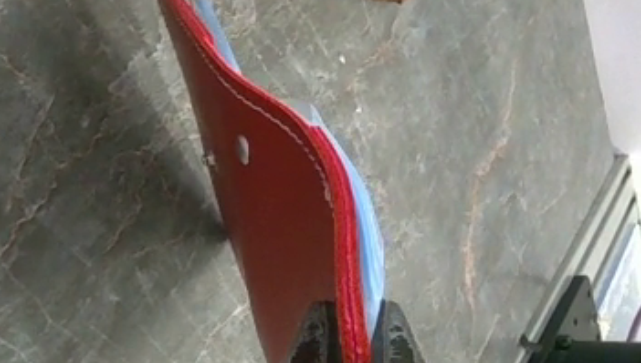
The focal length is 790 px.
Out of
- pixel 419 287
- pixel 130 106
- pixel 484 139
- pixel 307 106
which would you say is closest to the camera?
pixel 130 106

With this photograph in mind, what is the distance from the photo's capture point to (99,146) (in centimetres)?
23.9

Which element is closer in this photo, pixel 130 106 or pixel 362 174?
pixel 130 106

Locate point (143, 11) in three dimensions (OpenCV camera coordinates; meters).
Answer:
(-0.056, -0.054, 0.259)

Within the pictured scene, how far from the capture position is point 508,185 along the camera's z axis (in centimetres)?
49.9

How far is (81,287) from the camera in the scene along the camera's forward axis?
9.05 inches

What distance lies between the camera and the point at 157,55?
0.860 feet

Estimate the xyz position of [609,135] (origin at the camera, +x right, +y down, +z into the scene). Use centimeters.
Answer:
(26.0, -4.1, 69.9)

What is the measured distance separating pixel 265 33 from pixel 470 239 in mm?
194

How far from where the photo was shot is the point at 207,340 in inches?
10.55

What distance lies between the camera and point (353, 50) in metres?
0.36

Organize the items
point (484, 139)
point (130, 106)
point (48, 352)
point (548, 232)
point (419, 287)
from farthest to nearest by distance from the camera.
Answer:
point (548, 232) > point (484, 139) > point (419, 287) > point (130, 106) > point (48, 352)

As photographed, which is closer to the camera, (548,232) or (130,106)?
(130,106)

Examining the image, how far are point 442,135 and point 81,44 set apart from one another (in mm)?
234

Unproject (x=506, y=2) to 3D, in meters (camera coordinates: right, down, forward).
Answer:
(0.123, -0.118, 0.519)

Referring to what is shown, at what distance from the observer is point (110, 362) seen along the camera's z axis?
23.5 centimetres

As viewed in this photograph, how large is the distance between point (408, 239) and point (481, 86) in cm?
13.5

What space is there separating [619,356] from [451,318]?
14.5 cm

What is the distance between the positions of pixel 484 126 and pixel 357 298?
1.203 ft

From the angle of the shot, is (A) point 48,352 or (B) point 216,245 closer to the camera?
(A) point 48,352

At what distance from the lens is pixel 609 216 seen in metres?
0.68

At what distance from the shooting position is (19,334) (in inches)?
8.37

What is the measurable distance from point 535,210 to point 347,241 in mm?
432
